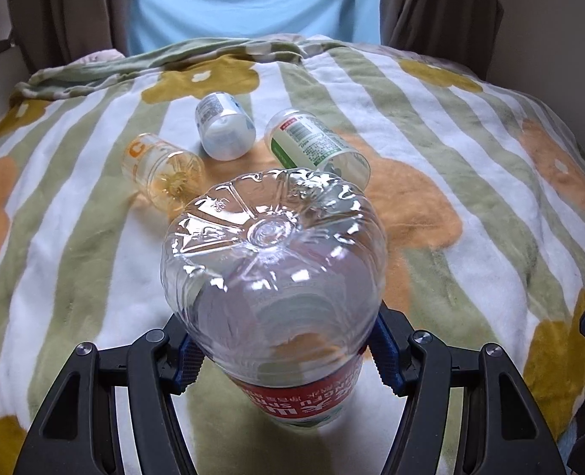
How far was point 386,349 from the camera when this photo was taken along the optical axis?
0.262ft

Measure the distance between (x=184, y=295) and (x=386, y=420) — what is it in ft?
0.450

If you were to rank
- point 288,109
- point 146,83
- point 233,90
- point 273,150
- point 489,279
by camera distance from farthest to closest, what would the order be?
1. point 146,83
2. point 233,90
3. point 288,109
4. point 273,150
5. point 489,279

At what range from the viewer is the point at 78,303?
0.155 metres

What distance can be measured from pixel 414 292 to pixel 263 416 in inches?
5.23

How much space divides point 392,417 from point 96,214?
1.014ft

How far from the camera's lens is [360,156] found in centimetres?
20.0

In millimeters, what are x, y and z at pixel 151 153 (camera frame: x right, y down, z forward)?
(-125, -73, 200)

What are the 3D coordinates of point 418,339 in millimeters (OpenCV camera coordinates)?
(41, 34, 75)

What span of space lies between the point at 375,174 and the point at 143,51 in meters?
1.122

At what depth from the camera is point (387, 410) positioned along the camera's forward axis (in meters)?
0.125

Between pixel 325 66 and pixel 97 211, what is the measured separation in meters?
0.519

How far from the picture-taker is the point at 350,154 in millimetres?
193

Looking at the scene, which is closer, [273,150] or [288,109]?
[273,150]

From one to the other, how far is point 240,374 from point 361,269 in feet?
0.154

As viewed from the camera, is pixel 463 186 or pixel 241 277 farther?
pixel 463 186

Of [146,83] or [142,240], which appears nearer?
[142,240]

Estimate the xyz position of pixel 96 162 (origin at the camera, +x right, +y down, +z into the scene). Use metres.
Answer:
(-0.270, -0.098, 0.275)

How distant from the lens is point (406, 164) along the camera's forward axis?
27.6 cm

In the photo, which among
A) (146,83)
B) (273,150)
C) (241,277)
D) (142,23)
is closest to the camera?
(241,277)

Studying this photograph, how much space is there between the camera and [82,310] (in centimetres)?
15.2

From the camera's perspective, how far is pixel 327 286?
6.4cm

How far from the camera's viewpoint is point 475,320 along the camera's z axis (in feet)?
0.505
